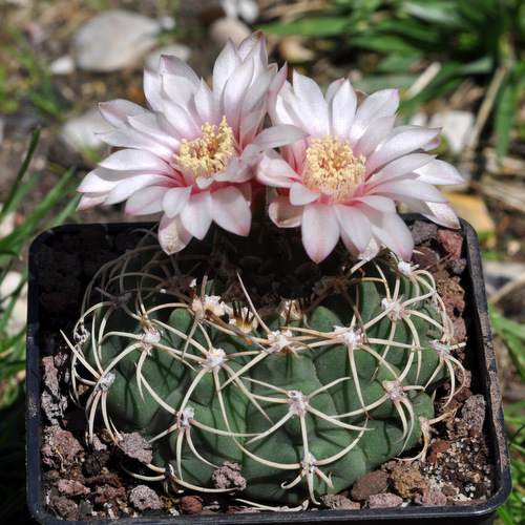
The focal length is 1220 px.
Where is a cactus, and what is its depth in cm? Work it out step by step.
Pixel: (261, 360)
Edges: (69, 344), (454, 373)
Apparent span = sqrt((454 - 69)^2 + (373 - 344)^2) = 386 px
True span ≈ 7.0 cm
Depth = focal length * true span / apparent span = 1220 * 7.0 / 386 = 22.1 cm
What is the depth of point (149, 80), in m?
0.223
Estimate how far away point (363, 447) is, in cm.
22.5
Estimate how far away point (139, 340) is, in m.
0.222
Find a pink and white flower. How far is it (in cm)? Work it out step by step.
Pixel: (191, 146)
Edges: (128, 213), (267, 56)
Apparent span = sqrt((267 - 128)^2 + (213 - 56)^2) = 210 px
True span ≈ 3.7 cm
Depth = focal length * true span / apparent span = 1220 * 3.7 / 210 = 21.5 cm
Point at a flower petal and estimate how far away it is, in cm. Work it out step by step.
Pixel: (400, 145)
Edges: (366, 164), (438, 129)
Apparent span = sqrt((438 - 366)^2 + (164 - 129)^2) = 80 px
True span ≈ 1.4 cm
Depth = focal length * true span / apparent span = 1220 * 1.4 / 80 = 21.4 cm
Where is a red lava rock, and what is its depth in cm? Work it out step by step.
Pixel: (51, 392)
Edges: (47, 356), (56, 424)
Apparent span = sqrt((56 - 47)^2 + (424 - 356)^2) = 69 px
True span ≈ 1.4 cm
Depth = focal length * true span / apparent span = 1220 * 1.4 / 69 = 24.8 cm
